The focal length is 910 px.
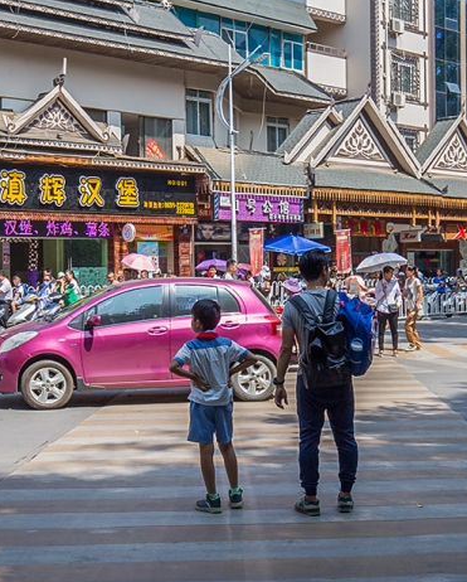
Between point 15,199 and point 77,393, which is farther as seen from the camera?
point 15,199

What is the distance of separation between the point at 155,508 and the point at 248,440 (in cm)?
258

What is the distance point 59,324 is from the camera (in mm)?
11049

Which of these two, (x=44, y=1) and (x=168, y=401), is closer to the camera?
(x=168, y=401)

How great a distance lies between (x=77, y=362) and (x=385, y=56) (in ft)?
109

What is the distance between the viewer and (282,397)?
617cm

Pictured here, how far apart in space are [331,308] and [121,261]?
2236 centimetres

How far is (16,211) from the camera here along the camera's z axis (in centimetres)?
2562

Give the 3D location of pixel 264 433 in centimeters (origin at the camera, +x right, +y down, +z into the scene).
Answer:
(32, 145, 920)

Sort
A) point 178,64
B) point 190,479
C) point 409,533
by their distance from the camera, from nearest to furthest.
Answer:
point 409,533 < point 190,479 < point 178,64

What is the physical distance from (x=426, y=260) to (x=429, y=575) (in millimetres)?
37066

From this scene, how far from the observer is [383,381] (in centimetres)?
1329

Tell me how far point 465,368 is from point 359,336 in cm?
934

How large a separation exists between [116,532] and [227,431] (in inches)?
38.8

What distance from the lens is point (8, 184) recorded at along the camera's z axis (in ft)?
83.3

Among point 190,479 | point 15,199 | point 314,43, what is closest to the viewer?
point 190,479

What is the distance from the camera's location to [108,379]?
1099 cm

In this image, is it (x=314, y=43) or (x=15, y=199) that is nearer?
(x=15, y=199)

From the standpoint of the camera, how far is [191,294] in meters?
11.3

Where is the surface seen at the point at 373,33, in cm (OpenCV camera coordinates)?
(626, -1153, 4045)

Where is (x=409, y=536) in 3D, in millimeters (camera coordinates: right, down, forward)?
(1094, 1520, 5671)

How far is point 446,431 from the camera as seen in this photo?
924 cm

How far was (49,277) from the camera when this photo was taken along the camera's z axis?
76.6ft
